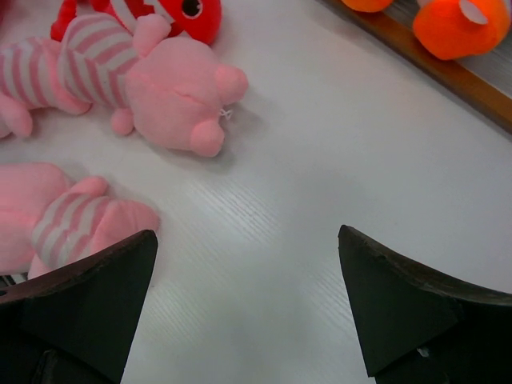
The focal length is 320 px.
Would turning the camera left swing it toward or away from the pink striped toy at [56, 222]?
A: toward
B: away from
A: toward
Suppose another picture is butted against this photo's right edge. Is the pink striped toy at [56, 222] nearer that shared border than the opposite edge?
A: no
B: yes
A: no
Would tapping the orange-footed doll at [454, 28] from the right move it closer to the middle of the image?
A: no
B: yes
B: yes
